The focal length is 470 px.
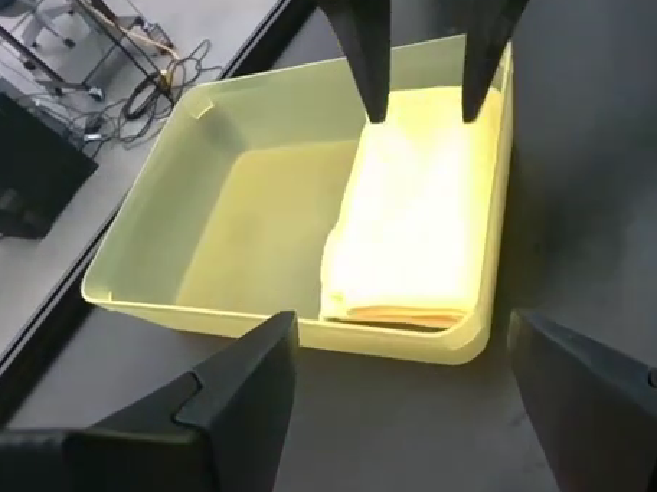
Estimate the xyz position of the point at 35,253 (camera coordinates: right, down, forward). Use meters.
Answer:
(-1.326, 0.037, 2.208)

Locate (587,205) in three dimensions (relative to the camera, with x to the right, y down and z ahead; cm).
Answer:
(14.4, -2.3, 24.9)

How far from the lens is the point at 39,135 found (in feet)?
6.976

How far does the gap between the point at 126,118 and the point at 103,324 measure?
7.704 feet

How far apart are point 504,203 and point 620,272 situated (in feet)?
0.245

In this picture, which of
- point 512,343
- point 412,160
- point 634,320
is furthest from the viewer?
point 412,160

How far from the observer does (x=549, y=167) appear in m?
0.272

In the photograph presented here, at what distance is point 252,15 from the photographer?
246.4cm

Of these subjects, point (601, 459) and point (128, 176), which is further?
point (128, 176)

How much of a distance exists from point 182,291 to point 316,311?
0.398ft

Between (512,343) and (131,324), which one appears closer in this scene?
(512,343)

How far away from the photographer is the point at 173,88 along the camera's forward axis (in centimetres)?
240.8

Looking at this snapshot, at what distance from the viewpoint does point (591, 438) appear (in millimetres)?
72

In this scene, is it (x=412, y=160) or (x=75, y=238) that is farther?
(x=75, y=238)

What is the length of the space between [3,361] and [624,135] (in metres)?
0.484

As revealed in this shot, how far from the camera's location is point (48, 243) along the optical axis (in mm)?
2202

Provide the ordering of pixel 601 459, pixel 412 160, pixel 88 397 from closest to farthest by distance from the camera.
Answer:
pixel 601 459 → pixel 412 160 → pixel 88 397

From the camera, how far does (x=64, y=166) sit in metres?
2.231

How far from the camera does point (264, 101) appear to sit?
0.366 meters

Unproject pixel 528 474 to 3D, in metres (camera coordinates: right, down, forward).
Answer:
(0.089, 0.102, 0.199)

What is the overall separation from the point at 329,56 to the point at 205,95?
131 mm

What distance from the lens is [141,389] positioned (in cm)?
33.3

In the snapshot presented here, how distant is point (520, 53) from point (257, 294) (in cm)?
25.5
